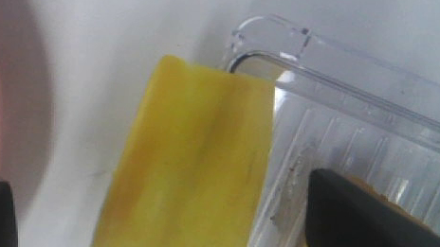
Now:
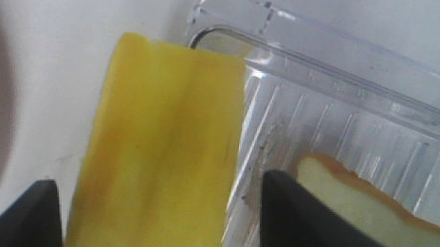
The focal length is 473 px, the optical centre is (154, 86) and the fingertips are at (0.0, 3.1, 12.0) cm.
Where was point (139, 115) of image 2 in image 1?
[172, 133]
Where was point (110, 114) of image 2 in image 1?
[143, 132]
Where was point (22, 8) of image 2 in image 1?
[63, 29]
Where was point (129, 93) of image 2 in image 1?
[164, 111]
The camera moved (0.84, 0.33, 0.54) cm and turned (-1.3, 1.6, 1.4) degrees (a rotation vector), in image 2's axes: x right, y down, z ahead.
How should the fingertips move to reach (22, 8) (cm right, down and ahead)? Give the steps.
Same point in image 1: (63, 29)
Lens distortion: small
With the camera's turn undone = (63, 29) rotated by (1.3, -1.6, -1.4) degrees = (47, 20)
Parallax in x = 47 - 22 = 25 px
Pixels from centre = 47 - 154 = -107 px
Depth = (focal length × move right - pixels from centre × move ahead) / parallax = (473 × 0.84 - (-107) × 0.54) / 25 = (397.32 - (-57.78)) / 25 = 455.1 / 25 = 18.2 cm
Right of the camera = (x - centre x) × depth / focal length = (22 - 154) × 18.2 / 473 = -5.1 cm
Down from the camera = (y - centre y) × depth / focal length = (8 - 86) × 18.2 / 473 = -3.0 cm
Offset = (right, down, depth) - fingertips = (-5.1, -3.0, 18.2) - (0.0, 3.1, 12.0) = (-5.1, -6.1, 6.2) cm
Is that point where the fingertips would close? no
